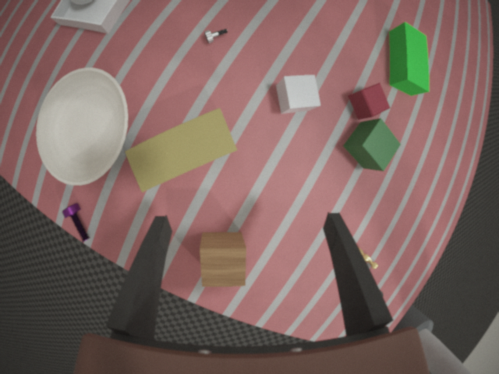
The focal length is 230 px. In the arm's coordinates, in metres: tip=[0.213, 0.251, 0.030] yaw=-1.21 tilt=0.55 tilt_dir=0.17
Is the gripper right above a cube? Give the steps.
Cube: at (223, 259)
Where the gripper would land: (236, 196)
Gap right in the picture ≈ -0.016 m
Gap up in the picture ≈ -0.049 m
Picture right, in the arm's axes = (cos(yaw), sin(yaw)) = (cos(-1.21), sin(-1.21)) = (0.353, -0.936)
Picture up, in the arm's axes = (-sin(yaw), cos(yaw)) = (0.936, 0.353)
Move = gap right · picture right + gap up · picture up = -0.016 · (0.353, -0.936) + (-0.049) · (0.936, 0.353) = (-0.052, -0.002) m
New position = tip + move = (0.213, 0.251) + (-0.052, -0.002) = (0.161, 0.249) m
Length of the move = √((-0.052)² + (-0.002)²) = 0.052 m
Lined up (within 0.02 m)? 0.052 ≥ 0.02, so no
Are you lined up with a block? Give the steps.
Block: at (181, 149)
Where the gripper would land: (236, 196)
Gap right in the picture ≈ -0.051 m
Gap up in the picture ≈ 0.049 m
Picture right, in the arm's axes = (cos(yaw), sin(yaw)) = (cos(-1.21), sin(-1.21)) = (0.353, -0.936)
Picture up, in the arm's axes = (-sin(yaw), cos(yaw)) = (0.936, 0.353)
Move = gap right · picture right + gap up · picture up = -0.051 · (0.353, -0.936) + 0.049 · (0.936, 0.353) = (0.028, 0.065) m
New position = tip + move = (0.213, 0.251) + (0.028, 0.065) = (0.241, 0.316) m
Length of the move = √(0.028² + 0.065²) = 0.071 m
Lined up (within 0.02 m)? 0.071 ≥ 0.02, so no
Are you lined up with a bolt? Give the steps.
Bolt: at (214, 34)
Where the gripper would land: (236, 196)
Gap right in the picture ≈ -0.022 m
Gap up in the picture ≈ 0.170 m
Picture right, in the arm's axes = (cos(yaw), sin(yaw)) = (cos(-1.21), sin(-1.21)) = (0.353, -0.936)
Picture up, in the arm's axes = (-sin(yaw), cos(yaw)) = (0.936, 0.353)
Move = gap right · picture right + gap up · picture up = -0.022 · (0.353, -0.936) + 0.170 · (0.936, 0.353) = (0.151, 0.081) m
New position = tip + move = (0.213, 0.251) + (0.151, 0.081) = (0.364, 0.332) m
Length of the move = √(0.151² + 0.081²) = 0.171 m
Lined up (within 0.02 m)? 0.171 ≥ 0.02, so no
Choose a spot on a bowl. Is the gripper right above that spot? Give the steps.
Bowl: at (82, 126)
Where the gripper would land: (236, 196)
Gap right in the picture ≈ -0.168 m
Gap up in the picture ≈ 0.083 m
Picture right, in the arm's axes = (cos(yaw), sin(yaw)) = (cos(-1.21), sin(-1.21)) = (0.353, -0.936)
Picture up, in the arm's axes = (-sin(yaw), cos(yaw)) = (0.936, 0.353)
Move = gap right · picture right + gap up · picture up = -0.168 · (0.353, -0.936) + 0.083 · (0.936, 0.353) = (0.018, 0.187) m
New position = tip + move = (0.213, 0.251) + (0.018, 0.187) = (0.231, 0.438) m
Length of the move = √(0.018² + 0.187²) = 0.188 m
Lined up (within 0.02 m)? 0.188 ≥ 0.02, so no
